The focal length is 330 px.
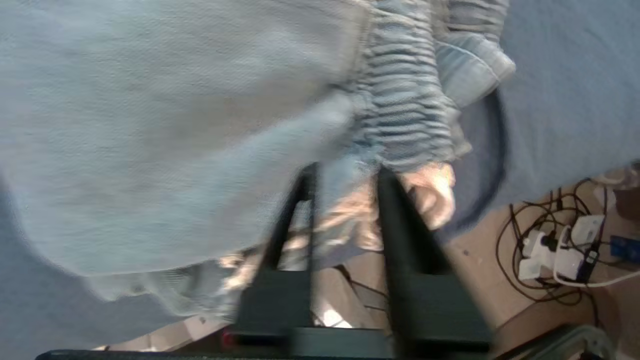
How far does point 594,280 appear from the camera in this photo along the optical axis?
3.406ft

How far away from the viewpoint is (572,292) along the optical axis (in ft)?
3.45

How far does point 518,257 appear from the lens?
3.175ft

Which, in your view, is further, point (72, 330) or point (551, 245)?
point (551, 245)

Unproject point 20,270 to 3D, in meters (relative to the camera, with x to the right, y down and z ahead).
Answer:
(-0.171, 0.049, 0.184)

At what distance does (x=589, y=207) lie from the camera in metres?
1.02

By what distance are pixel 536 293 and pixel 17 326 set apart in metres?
1.21

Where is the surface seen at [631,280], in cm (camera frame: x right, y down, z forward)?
(102.1, 31.4, 105.3)

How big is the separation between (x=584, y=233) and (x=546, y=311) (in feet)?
0.90

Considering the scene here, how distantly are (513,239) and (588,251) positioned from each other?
271 millimetres

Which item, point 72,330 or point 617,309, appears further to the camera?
point 617,309

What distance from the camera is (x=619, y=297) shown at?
3.571ft

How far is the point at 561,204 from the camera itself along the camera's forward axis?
99.1cm

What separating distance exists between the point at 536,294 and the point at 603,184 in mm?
414

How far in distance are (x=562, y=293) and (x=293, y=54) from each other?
1.26 meters

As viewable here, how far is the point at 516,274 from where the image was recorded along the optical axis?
97.5 centimetres

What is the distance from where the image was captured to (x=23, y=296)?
0.616 feet

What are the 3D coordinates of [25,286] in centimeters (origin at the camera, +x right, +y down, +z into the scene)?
(-17.1, 5.9, 18.7)

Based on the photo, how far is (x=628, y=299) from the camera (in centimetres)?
107.8

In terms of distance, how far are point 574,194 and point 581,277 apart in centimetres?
26.2
